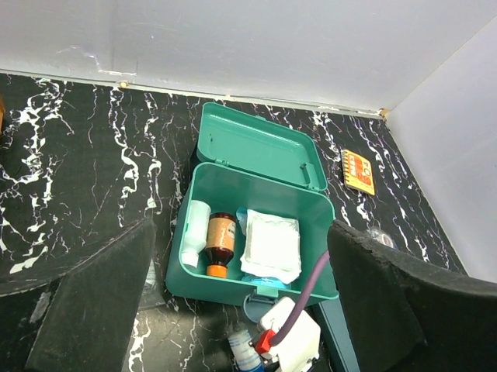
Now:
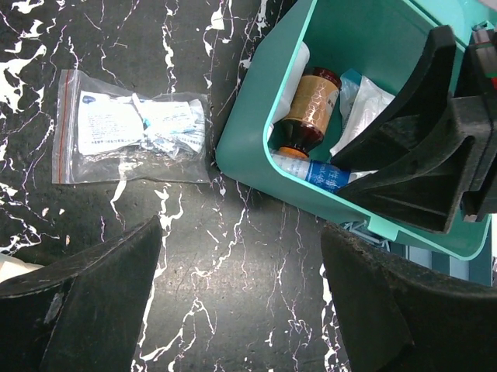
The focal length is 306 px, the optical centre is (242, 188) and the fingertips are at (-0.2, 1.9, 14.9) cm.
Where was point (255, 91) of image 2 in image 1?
[177, 237]
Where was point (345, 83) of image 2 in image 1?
[240, 215]
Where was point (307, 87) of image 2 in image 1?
[214, 225]
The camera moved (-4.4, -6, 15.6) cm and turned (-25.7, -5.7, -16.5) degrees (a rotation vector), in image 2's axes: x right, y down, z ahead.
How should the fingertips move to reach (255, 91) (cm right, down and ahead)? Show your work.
Match in image 1: (177, 237)
Lens distortion: small
Without the rotation = (177, 237) rotated by (25.7, 5.7, 16.5) degrees = (215, 82)
Parallax in x = 215 - 255 = -40 px
Pixels from centre = 215 - 242 = -27 px
Depth = (focal length · move right - pixels from centre · move ahead) / parallax = (306 · (-4.4) - (-27) · 15.6) / (-40) = (-1346.4 - (-421.2)) / (-40) = -925.2 / (-40) = 23.1 cm
Right of the camera = (x - centre x) · depth / focal length = (255 - 242) · 23.1 / 306 = 1.0 cm
Down from the camera = (y - centre y) · depth / focal length = (91 - 188) · 23.1 / 306 = -7.3 cm
Offset = (right, down, depth) - fingertips = (1.0, -7.3, 23.1) - (-0.2, 1.9, 14.9) = (1.2, -9.2, 8.2) cm
Between the fingers? no
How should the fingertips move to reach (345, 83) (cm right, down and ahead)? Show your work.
Match in image 1: (240, 215)
Lens distortion: small
Without the rotation = (240, 215) rotated by (25.7, 5.7, 16.5) degrees = (284, 77)
Parallax in x = 284 - 345 = -61 px
Pixels from centre = 284 - 242 = 42 px
Depth = (focal length · move right - pixels from centre · move ahead) / parallax = (306 · (-4.4) - 42 · 15.6) / (-61) = (-1346.4 - 655.2) / (-61) = -2001.6 / (-61) = 32.8 cm
Right of the camera ≈ 11.2 cm
Down from the camera ≈ -11.4 cm
Offset = (right, down, depth) - fingertips = (11.2, -11.4, 32.8) - (-0.2, 1.9, 14.9) = (11.4, -13.3, 17.9) cm
Between the fingers? no
